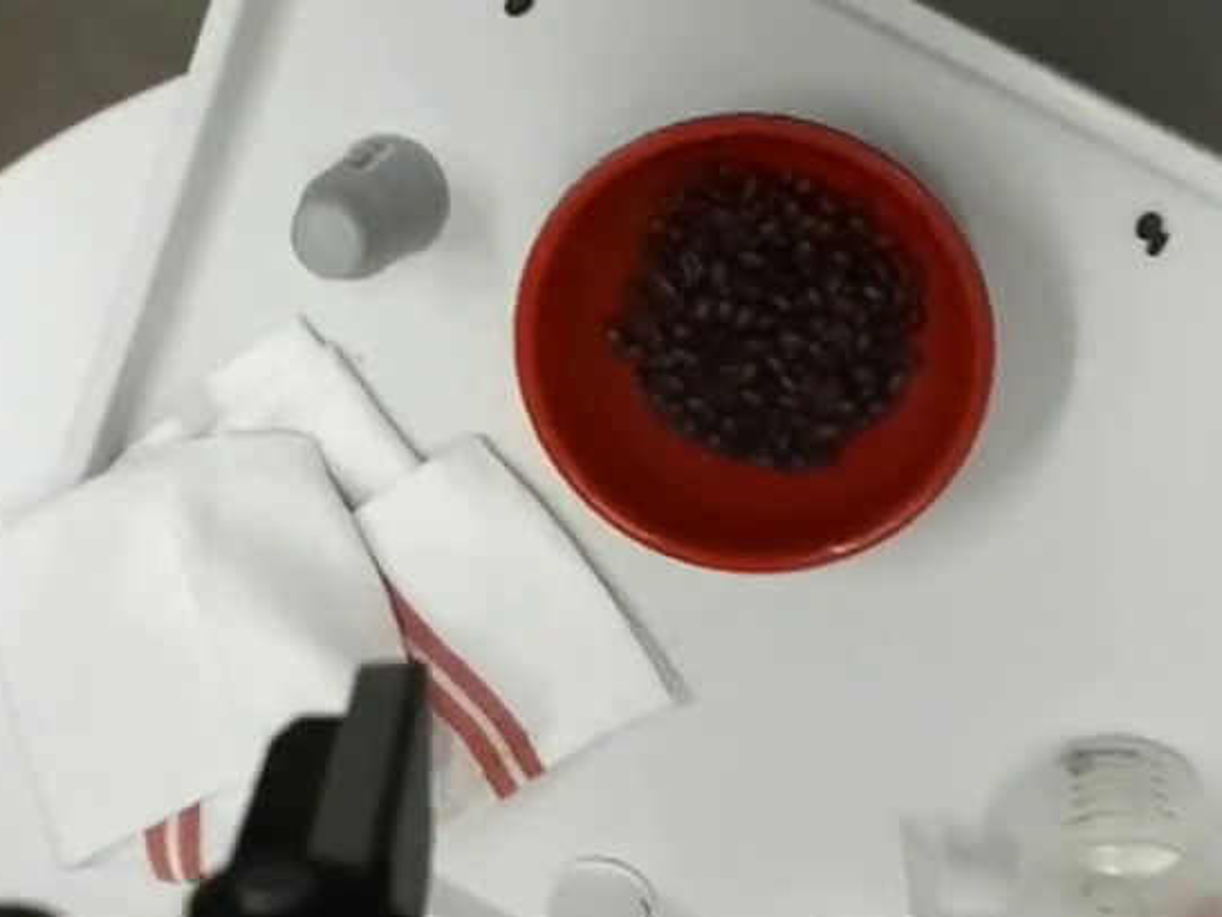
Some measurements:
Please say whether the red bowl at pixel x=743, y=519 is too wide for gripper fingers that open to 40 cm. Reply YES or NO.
NO
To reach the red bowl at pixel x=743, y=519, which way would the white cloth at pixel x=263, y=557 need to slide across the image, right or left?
right
